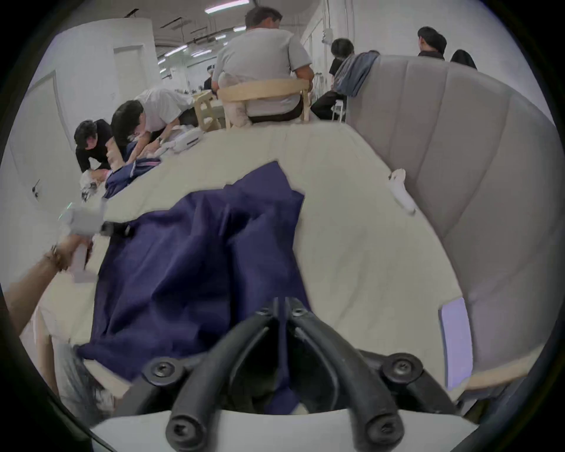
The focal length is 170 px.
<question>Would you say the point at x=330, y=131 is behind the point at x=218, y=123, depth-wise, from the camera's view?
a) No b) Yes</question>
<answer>a</answer>
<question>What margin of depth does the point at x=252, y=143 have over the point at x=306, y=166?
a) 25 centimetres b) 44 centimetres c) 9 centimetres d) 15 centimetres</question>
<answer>d</answer>
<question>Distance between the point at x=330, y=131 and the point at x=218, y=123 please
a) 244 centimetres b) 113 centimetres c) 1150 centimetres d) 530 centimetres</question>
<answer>b</answer>
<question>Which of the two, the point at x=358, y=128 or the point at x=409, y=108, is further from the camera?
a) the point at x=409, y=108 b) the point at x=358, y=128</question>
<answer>b</answer>
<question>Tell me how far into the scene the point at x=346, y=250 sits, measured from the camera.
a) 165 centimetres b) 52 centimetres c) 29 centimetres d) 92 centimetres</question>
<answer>c</answer>
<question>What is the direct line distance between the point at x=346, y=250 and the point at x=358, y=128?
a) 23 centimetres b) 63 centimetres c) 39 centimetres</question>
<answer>b</answer>
